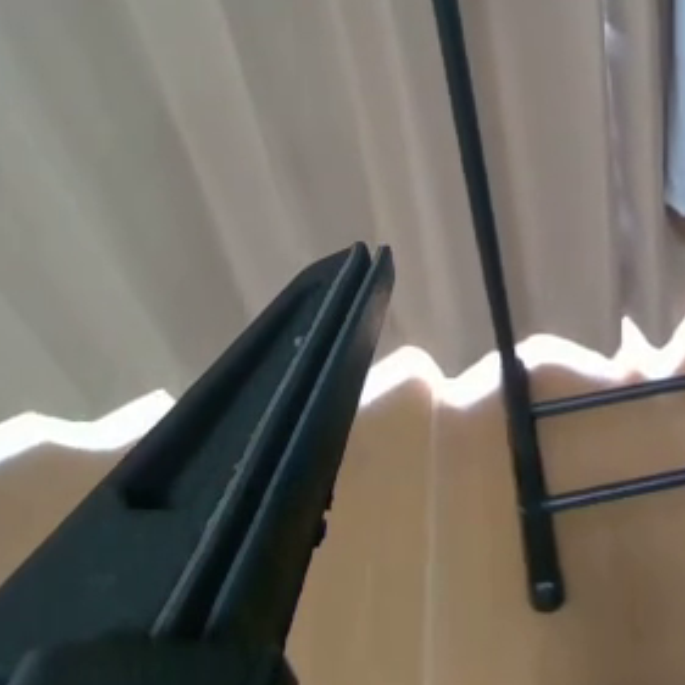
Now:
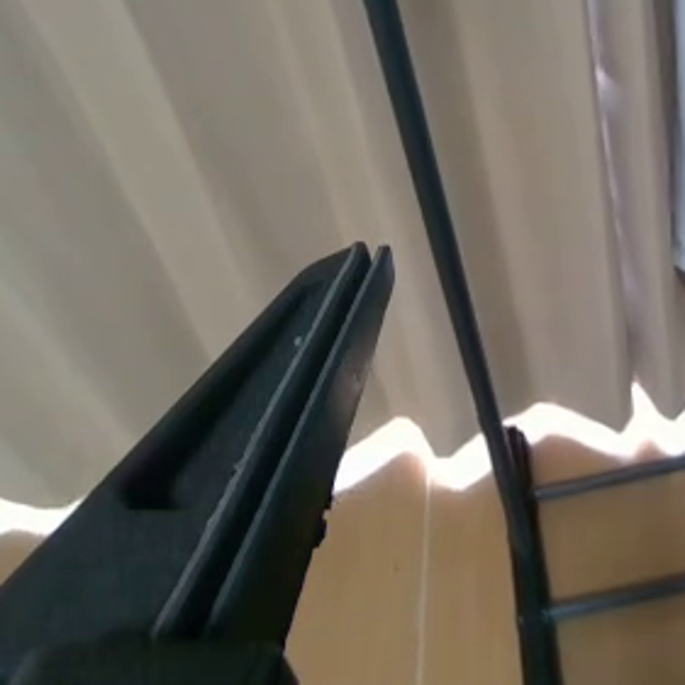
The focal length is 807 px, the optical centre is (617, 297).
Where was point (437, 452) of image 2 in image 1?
[445, 373]
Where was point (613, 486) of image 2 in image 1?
[604, 404]
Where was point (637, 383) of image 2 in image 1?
[628, 316]
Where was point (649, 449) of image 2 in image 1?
[636, 376]
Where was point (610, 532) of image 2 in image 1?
[601, 444]
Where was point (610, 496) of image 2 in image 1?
[601, 412]
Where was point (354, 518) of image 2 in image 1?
[367, 432]
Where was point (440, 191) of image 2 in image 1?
[473, 111]
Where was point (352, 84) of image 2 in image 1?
[391, 22]
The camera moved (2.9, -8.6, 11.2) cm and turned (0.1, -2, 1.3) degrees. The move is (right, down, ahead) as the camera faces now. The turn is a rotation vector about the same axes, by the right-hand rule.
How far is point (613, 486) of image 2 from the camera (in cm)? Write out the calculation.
In image 1: (604, 404)
Lens distortion: small
With the camera's turn undone = (604, 404) rotated by (-0.1, 2, -1.3) degrees = (635, 405)
Shift in y = 405 - 486 = -81 px
Pixels from centre = 405 - 297 = 108 px
Depth = (focal length * move down - pixels from centre * move ahead) / shift = (807 * (-8.6) - 108 * 11.2) / (-81) = (-6940.2 - 1209.6) / (-81) = -8149.8 / (-81) = 100.6 cm
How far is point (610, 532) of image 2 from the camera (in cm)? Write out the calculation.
In image 1: (601, 444)
Lens distortion: small
With the camera's turn undone = (601, 444) rotated by (-0.1, 2, -1.3) degrees = (633, 445)
Shift in y = 445 - 532 = -87 px
Pixels from centre = 445 - 297 = 148 px
Depth = (focal length * move down - pixels from centre * move ahead) / shift = (807 * (-8.6) - 148 * 11.2) / (-87) = (-6940.2 - 1657.6) / (-87) = -8597.8 / (-87) = 98.8 cm
